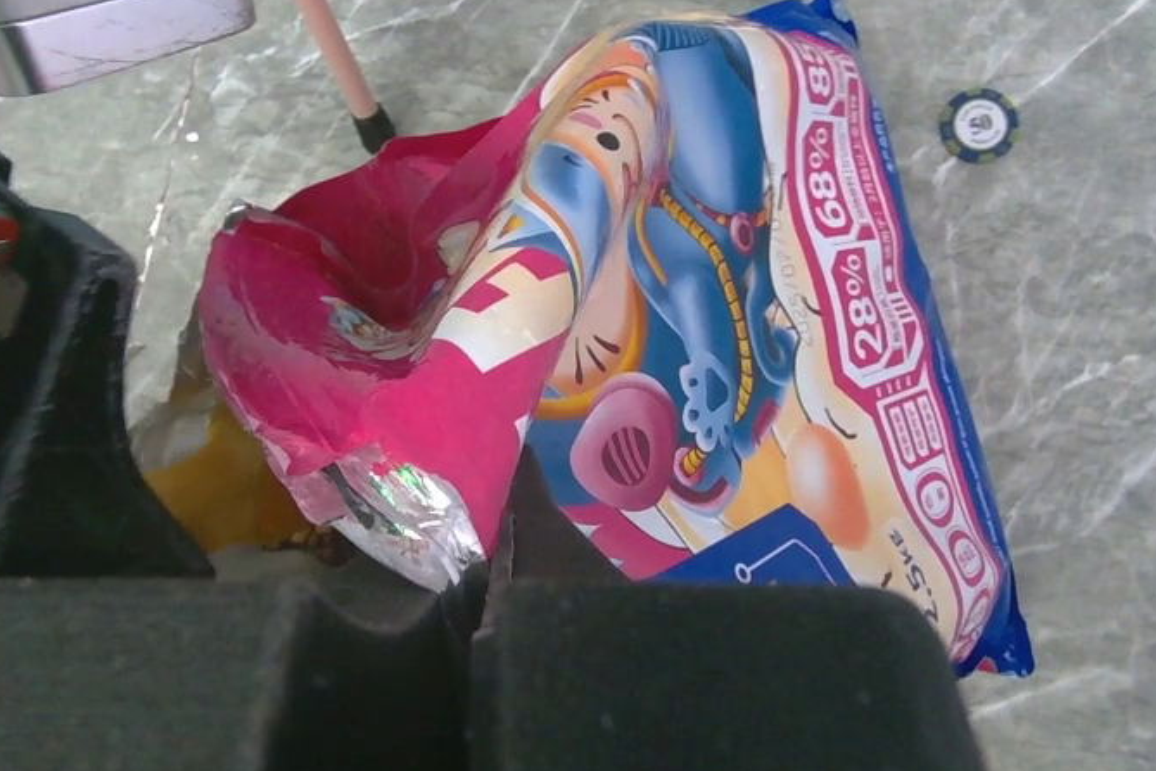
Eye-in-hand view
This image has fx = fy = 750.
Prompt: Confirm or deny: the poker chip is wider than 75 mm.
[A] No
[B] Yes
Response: A

